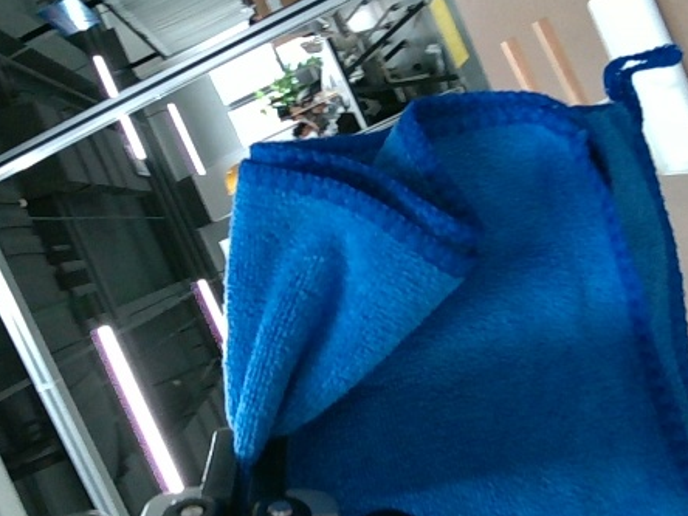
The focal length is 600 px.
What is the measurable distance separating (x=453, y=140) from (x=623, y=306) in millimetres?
59

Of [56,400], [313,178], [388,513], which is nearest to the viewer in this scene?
[388,513]

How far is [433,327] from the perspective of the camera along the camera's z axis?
0.153 m

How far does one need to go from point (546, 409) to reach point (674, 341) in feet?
0.134

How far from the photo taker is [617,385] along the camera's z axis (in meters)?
0.154

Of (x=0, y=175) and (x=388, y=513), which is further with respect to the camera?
(x=0, y=175)

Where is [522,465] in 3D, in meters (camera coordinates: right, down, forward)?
(0.043, 0.050, 0.150)

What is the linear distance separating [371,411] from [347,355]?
0.019m

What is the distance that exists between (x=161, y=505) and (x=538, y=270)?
105 millimetres

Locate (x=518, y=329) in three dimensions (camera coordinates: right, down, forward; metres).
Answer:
(0.043, 0.018, 0.154)

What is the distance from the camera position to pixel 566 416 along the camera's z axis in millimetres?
153

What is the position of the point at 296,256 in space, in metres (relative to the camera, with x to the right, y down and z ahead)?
(-0.011, 0.000, 0.141)

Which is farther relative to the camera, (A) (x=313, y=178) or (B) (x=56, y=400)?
(B) (x=56, y=400)

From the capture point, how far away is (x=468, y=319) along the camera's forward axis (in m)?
0.153

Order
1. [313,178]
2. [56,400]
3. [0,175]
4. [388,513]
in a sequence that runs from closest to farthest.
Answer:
[388,513] → [313,178] → [0,175] → [56,400]

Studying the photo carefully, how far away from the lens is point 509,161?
15.9 cm

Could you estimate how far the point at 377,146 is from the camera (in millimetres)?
155

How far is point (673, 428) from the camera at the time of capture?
15.1 cm

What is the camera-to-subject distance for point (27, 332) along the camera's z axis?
1.235 meters

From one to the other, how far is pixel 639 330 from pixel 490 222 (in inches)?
1.76

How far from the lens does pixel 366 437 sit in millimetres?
150

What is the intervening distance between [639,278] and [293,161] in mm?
91
